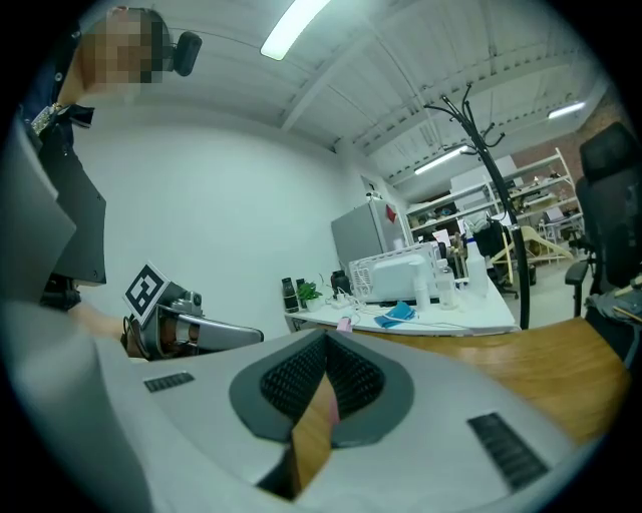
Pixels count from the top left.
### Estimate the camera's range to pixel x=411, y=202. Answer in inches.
151.9 inches

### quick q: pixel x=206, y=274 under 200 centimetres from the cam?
yes

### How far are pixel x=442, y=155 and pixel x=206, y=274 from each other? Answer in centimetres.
354.8 centimetres

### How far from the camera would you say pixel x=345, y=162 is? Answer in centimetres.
192.7 centimetres

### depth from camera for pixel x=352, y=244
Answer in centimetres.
137.8 centimetres

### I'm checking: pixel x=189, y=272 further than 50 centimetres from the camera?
yes

